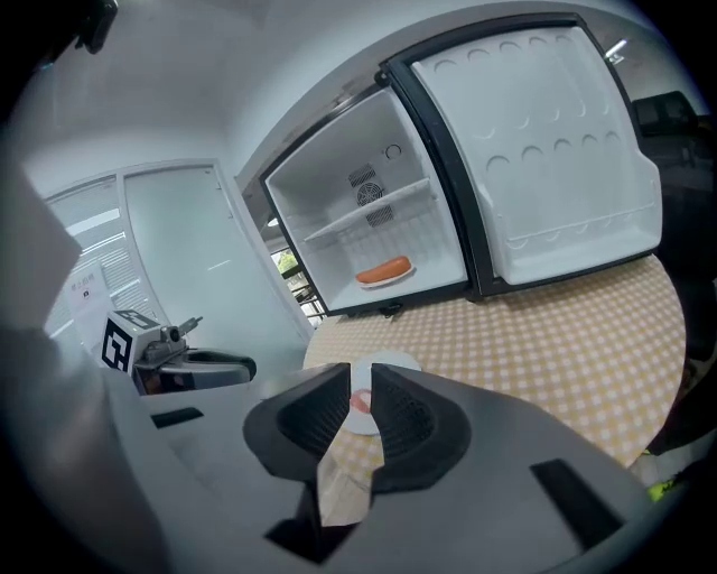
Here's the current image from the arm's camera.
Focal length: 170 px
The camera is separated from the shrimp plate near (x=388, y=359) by 0.29 m.
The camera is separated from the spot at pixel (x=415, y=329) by 0.34 m.
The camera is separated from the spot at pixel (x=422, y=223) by 0.49 m.
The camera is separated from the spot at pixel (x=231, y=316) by 1.21 m.
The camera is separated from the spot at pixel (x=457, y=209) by 0.24 m.
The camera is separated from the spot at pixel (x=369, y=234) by 0.58 m.
